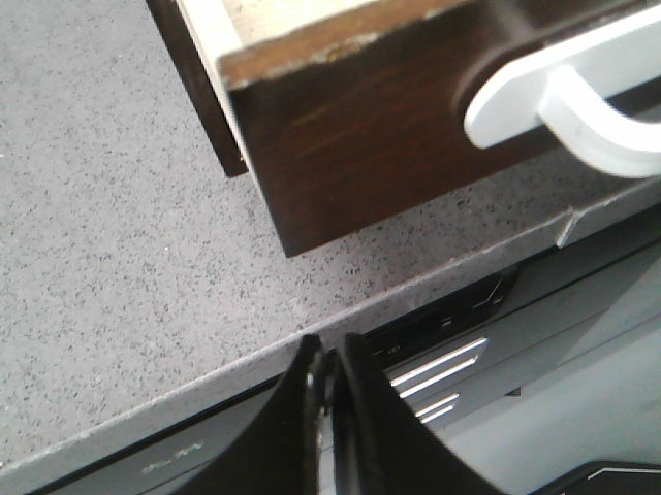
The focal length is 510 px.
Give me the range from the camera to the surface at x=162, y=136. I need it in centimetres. 34.3 cm.
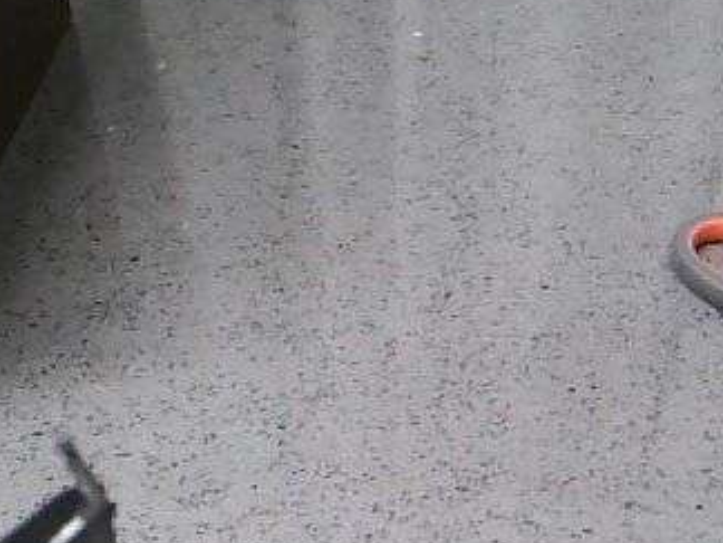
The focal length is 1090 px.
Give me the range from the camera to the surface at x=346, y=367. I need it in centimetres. 35.9 cm.
